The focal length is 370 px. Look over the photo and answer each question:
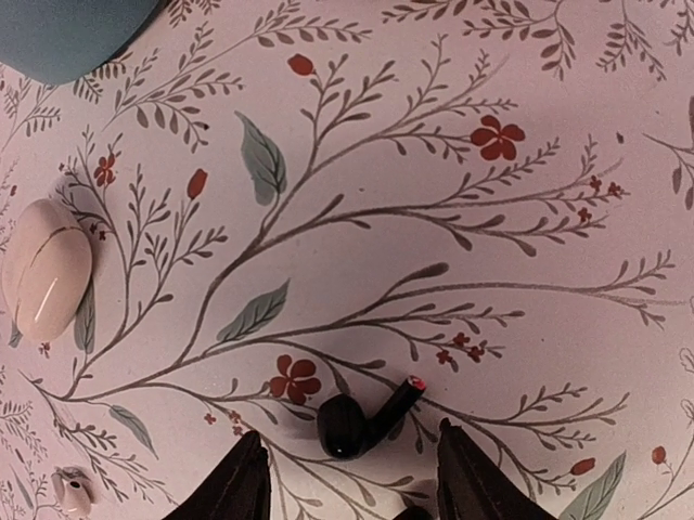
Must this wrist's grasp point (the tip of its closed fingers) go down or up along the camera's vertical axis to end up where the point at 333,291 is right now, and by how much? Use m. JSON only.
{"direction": "up", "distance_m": 0.043}

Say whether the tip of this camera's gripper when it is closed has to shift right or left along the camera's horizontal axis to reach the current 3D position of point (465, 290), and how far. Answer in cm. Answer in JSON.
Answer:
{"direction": "right", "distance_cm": 3.0}

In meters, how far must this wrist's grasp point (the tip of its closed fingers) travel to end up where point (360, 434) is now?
0.008

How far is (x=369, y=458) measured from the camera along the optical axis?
0.323 ft

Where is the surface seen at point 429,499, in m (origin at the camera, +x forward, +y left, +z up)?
(0.095, -0.025, -0.074)

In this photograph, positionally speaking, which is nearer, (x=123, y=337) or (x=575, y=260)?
(x=575, y=260)

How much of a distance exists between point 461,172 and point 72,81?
176 mm

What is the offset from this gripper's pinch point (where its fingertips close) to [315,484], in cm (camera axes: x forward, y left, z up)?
(0.8, 1.2, -1.9)

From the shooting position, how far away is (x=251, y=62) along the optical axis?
4.28 inches

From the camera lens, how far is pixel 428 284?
0.318ft

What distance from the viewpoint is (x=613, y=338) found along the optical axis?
8.6cm

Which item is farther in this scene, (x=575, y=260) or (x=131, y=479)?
(x=131, y=479)

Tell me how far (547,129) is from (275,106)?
0.266 ft

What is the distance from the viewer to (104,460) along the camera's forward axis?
0.119 m

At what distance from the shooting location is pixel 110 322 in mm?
117

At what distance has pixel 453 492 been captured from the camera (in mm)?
81

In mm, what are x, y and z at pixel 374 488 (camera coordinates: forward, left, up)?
(98, -8, -70)

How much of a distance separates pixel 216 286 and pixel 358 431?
6.0 cm

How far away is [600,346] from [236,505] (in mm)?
104

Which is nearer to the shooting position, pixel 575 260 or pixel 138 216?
pixel 575 260

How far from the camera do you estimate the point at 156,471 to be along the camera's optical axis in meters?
0.113

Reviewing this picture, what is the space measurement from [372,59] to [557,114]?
0.190 feet

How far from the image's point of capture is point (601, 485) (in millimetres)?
84

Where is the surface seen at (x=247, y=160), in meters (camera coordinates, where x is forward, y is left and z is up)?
(0.108, 0.031, 0.030)

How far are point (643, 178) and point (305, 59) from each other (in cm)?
11.1
